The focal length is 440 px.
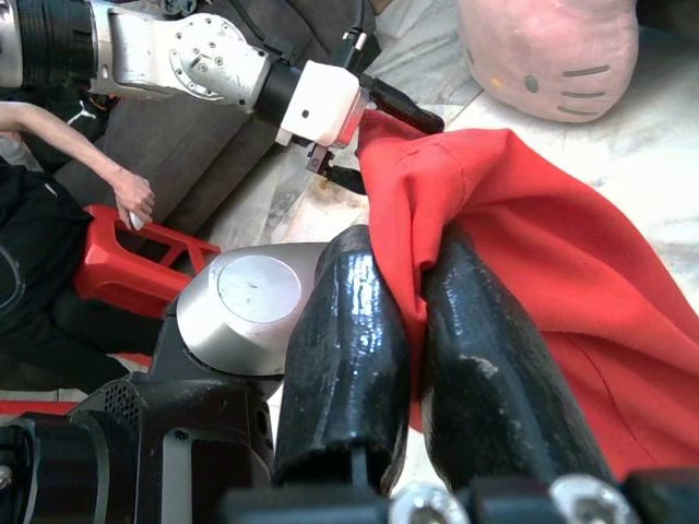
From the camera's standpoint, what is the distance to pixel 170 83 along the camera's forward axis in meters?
0.308

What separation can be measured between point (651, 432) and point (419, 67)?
1.216 meters

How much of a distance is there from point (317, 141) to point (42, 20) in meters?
0.177

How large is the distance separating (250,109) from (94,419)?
0.225 meters

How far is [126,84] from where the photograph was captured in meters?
0.301

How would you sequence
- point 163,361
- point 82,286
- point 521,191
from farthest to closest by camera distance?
point 82,286 > point 163,361 > point 521,191

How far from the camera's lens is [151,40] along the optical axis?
0.296 metres

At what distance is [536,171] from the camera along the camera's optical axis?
10.3 centimetres

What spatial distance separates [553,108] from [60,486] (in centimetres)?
96.5

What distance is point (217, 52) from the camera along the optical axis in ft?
0.991

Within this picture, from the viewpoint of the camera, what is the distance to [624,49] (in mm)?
741

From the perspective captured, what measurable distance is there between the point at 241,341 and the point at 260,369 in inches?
0.97

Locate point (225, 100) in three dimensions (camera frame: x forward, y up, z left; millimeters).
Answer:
(323, 112, 90)

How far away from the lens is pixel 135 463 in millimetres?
183

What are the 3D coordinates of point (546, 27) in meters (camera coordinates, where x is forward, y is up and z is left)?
(0.770, 0.397, -0.349)

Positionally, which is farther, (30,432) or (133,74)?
(133,74)

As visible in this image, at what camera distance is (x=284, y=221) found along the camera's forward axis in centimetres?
126.8

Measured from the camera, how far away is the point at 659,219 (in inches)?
30.57

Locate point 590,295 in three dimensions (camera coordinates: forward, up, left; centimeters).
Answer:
(11.1, -1.1, -6.2)

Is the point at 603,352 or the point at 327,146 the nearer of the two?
the point at 603,352

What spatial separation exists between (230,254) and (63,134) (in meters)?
0.946

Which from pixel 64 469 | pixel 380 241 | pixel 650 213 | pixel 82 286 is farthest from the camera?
pixel 82 286

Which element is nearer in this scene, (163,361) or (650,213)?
(163,361)
